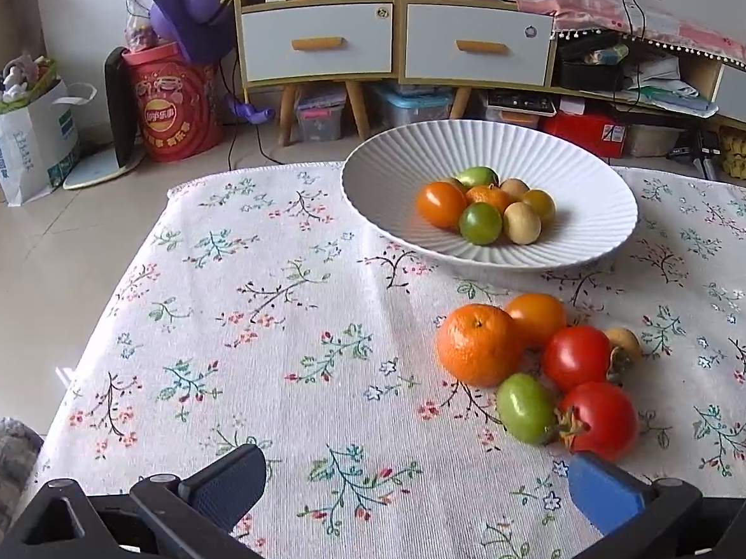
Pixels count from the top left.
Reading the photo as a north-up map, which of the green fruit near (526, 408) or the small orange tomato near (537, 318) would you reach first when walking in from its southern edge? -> The green fruit.
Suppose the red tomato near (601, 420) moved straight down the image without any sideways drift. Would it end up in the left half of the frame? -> No.
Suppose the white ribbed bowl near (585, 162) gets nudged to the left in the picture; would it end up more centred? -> Yes.
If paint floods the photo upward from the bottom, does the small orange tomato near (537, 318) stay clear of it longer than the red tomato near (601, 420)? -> Yes.
